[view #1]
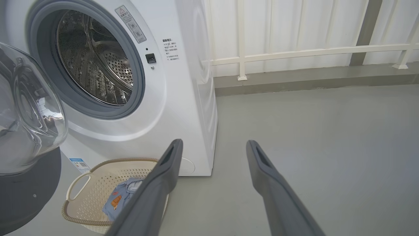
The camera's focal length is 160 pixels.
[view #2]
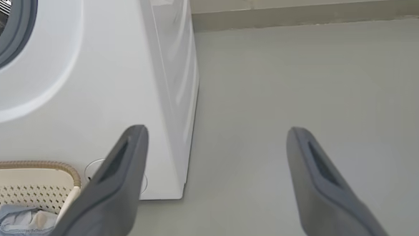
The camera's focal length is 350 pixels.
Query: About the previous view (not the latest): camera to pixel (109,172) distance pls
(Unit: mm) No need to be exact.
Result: Looks like 572 mm.
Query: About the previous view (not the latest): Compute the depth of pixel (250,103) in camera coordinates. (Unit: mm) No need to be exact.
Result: I'd say 1029 mm.
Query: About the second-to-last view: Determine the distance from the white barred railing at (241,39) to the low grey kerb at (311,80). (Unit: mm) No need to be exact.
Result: That's roughly 518 mm.
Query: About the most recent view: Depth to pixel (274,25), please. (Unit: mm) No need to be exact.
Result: Looks like 1125 mm.
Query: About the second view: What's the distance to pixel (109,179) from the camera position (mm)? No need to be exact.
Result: Close to 75 mm.
